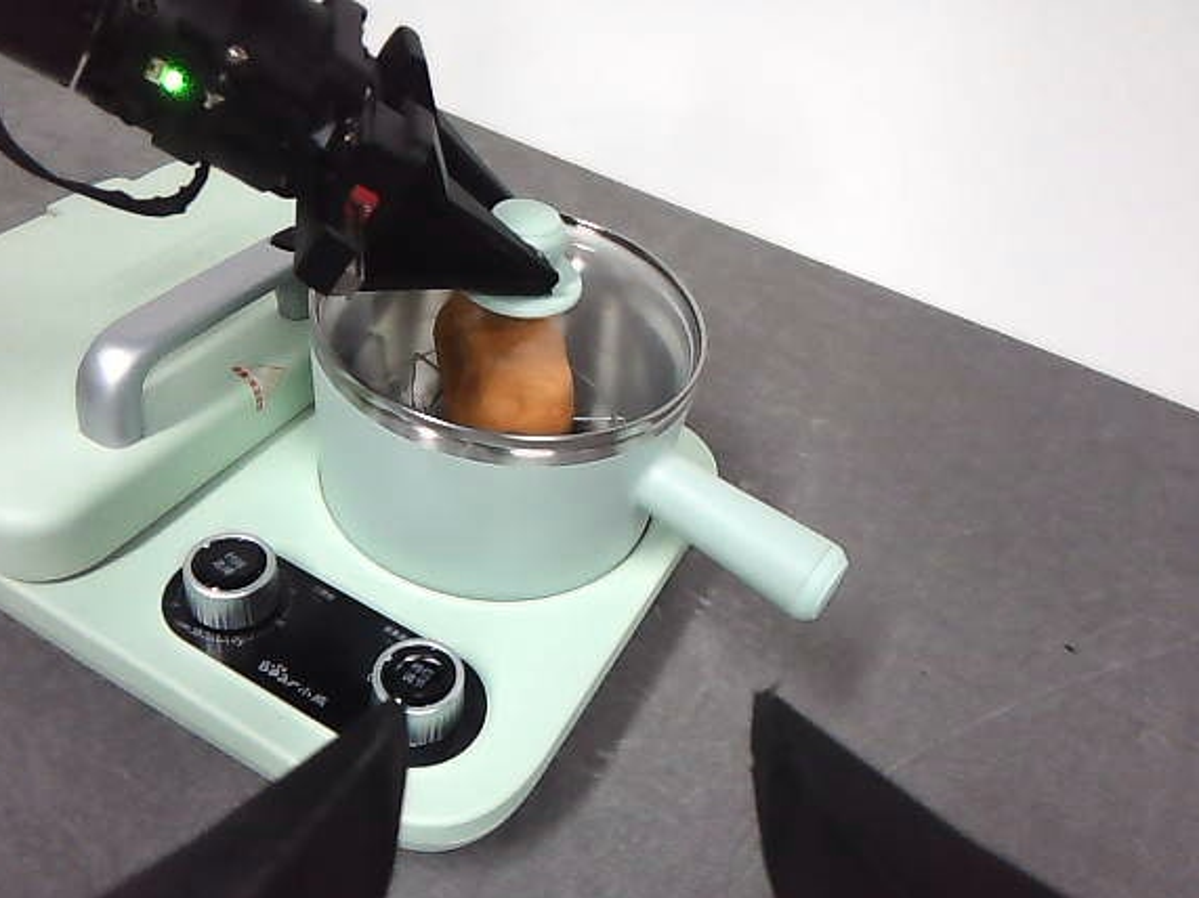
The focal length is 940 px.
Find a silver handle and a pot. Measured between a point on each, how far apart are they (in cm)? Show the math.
Silver handle: pixel (133, 345), depth ≈ 35.5 cm
Pot: pixel (469, 512), depth ≈ 35.6 cm
Gap across the image ≈ 14.0 cm
Depth gap = 35.6 - 35.5 = 0.1 cm
Distance = sqrt(gap across the image^2 + depth gap^2) = sqrt(14.0^2 + 0.1^2) = 14.0 cm
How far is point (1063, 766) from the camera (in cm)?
44.4
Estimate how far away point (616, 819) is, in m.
0.388
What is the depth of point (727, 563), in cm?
35.8
